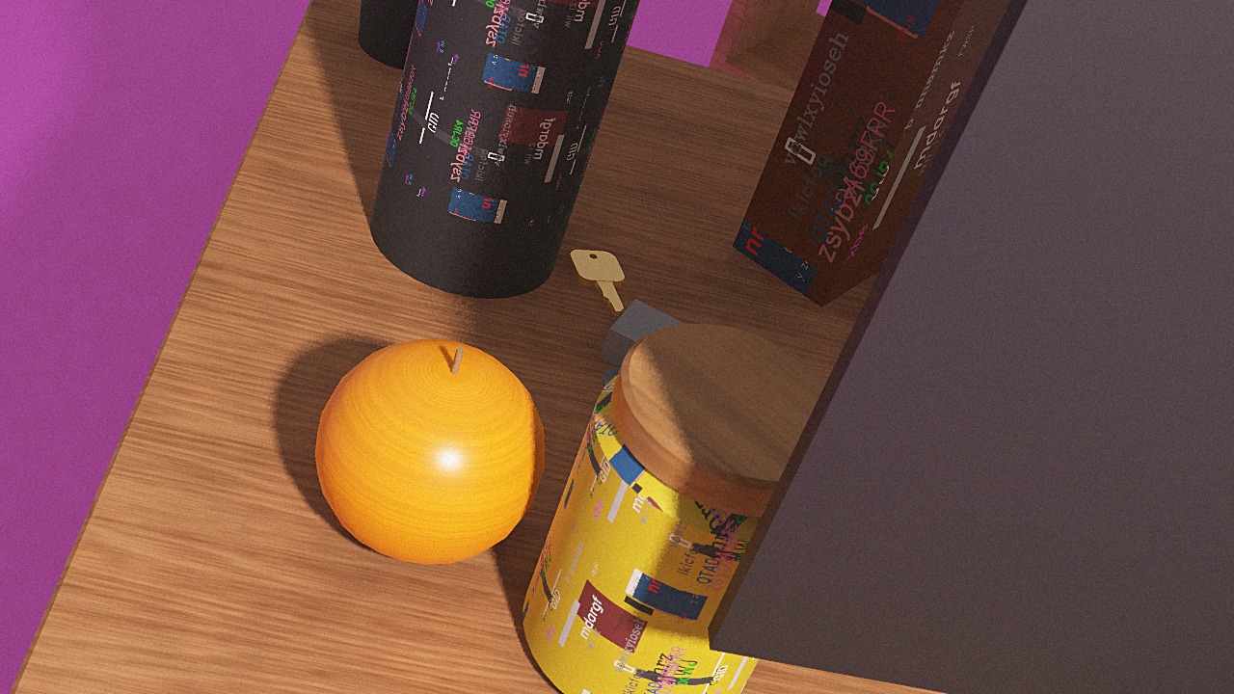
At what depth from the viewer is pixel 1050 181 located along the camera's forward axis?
32.3 cm

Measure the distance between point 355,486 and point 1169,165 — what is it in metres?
0.279

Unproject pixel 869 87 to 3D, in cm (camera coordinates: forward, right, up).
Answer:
(68.0, 11.5, 11.8)

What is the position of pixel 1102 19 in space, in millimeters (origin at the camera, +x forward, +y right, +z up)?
(300, 97, 66)

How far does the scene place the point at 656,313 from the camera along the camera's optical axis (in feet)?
2.178

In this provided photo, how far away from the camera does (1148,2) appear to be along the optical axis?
0.298 meters

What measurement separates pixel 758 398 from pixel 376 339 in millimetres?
214

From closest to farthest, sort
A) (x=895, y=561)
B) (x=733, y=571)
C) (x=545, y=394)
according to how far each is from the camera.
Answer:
(x=895, y=561) < (x=733, y=571) < (x=545, y=394)

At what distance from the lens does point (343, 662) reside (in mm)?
487

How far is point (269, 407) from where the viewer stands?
1.872 ft

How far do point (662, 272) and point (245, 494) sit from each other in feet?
0.854

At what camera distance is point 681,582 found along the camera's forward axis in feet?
1.481

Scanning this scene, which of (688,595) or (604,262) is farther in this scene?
(604,262)

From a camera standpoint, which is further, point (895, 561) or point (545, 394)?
point (545, 394)

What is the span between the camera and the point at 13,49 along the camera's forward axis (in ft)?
7.256

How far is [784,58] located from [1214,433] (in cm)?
134.1

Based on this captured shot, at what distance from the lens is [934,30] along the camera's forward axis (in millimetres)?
651
